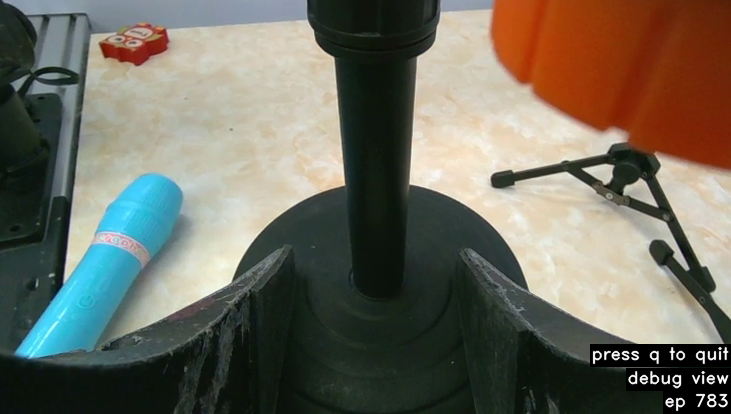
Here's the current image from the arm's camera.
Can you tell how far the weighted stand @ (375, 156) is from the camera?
I'd estimate 108 mm.
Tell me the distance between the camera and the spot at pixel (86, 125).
I'd estimate 439 mm.
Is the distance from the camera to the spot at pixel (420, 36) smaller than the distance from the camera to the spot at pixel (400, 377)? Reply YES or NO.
YES
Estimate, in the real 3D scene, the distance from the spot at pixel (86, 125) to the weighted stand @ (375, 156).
I'd say 435 mm.
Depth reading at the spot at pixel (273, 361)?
Roughly 120 mm from the viewpoint.
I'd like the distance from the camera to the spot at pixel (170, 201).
333 mm, roughly.
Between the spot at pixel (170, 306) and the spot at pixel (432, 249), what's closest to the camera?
Closer: the spot at pixel (432, 249)
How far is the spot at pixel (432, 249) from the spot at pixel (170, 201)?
That's roughly 247 mm.
